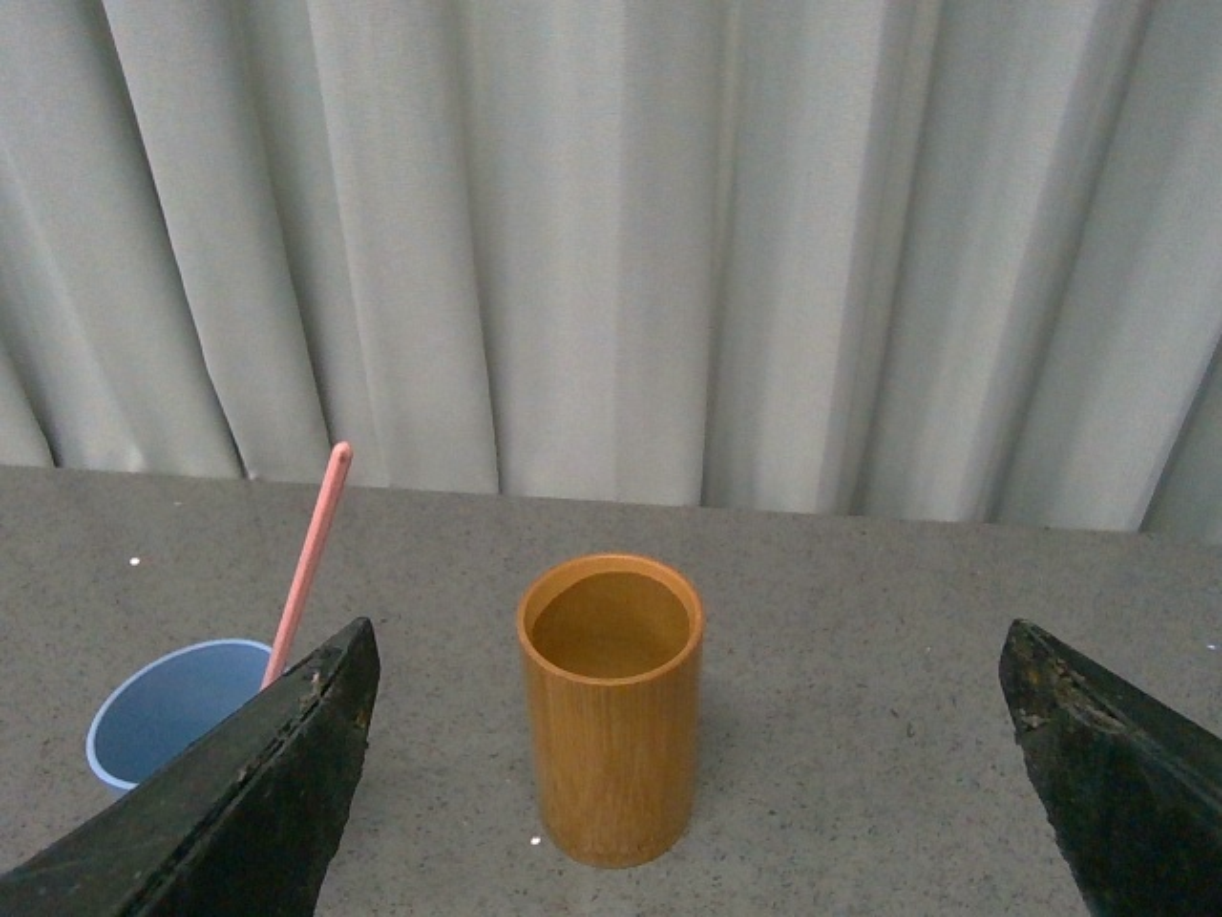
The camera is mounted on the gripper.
the squat brown-orange bamboo-look cylindrical holder broader than 4 cm
(yes/no)
Answer: Yes
How long does the squat brown-orange bamboo-look cylindrical holder measure from end to end? Tell me briefly.
Answer: 15.2 cm or so.
